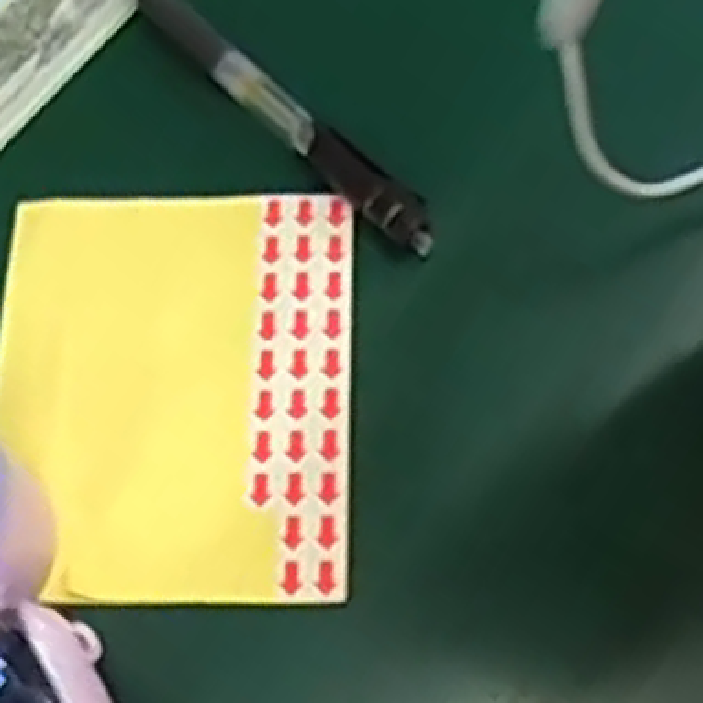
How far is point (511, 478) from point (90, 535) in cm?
17.8

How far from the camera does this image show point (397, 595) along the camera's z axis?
0.478m

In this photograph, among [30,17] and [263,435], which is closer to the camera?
[263,435]

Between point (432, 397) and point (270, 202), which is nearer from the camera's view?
point (270, 202)

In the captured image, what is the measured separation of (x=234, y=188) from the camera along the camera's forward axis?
1.266 feet

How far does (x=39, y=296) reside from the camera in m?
0.367

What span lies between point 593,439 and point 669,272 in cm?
6.9

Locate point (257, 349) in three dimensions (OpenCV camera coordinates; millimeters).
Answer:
(-26, 0, 360)

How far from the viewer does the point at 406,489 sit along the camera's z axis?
0.473 metres

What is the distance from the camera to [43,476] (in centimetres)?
34.6

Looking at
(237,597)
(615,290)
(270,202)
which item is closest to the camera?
(237,597)

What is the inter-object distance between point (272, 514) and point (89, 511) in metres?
0.049

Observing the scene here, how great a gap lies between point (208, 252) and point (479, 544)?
167 mm

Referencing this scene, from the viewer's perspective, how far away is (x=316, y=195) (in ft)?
1.242

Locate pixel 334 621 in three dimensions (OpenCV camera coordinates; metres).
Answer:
(-0.006, 0.101, 0.478)

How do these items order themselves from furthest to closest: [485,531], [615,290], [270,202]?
[485,531], [615,290], [270,202]

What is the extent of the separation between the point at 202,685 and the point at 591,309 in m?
0.195

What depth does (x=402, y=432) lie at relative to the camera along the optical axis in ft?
1.537

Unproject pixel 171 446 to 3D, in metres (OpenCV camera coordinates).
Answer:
(-0.049, 0.026, 0.349)

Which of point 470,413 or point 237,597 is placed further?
point 470,413

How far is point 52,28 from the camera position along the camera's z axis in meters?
0.411

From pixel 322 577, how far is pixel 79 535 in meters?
0.066

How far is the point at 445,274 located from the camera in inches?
17.26
